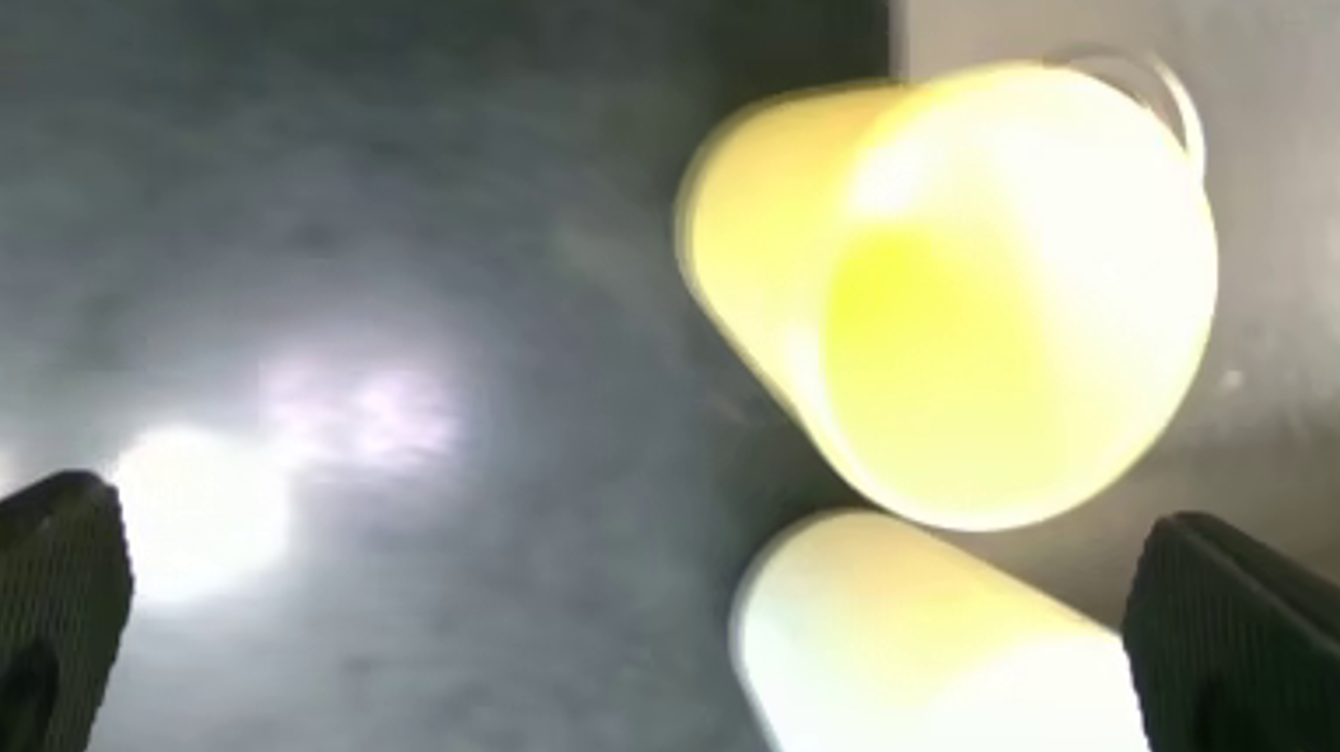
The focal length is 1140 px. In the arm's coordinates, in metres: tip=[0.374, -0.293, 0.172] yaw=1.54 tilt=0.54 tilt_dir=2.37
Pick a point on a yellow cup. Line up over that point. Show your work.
Yellow cup: at (932, 334)
Going straight down, the gripper lands at: (344, 334)
Error right in the image ≈ 0.111 m
Error up in the image ≈ 0.003 m
Image right, in the arm's axes = (cos(yaw), sin(yaw)) = (cos(1.54), sin(1.54)) = (0.031, 1.000)
Image up, in the arm's axes = (-sin(yaw), cos(yaw)) = (-1.000, 0.031)
Move = error right × image right + error up × image up = 0.111 × (0.031, 1.000) + 0.003 × (-1.000, 0.031) = (0.000, 0.111) m
New position = tip + move = (0.374, -0.293) + (0.000, 0.111) = (0.374, -0.182) m
Distance to move = √(0.000² + 0.111²) = 0.111 m
Lined up to begin with (within 0.02 m)? 0.111 ≥ 0.02, so no
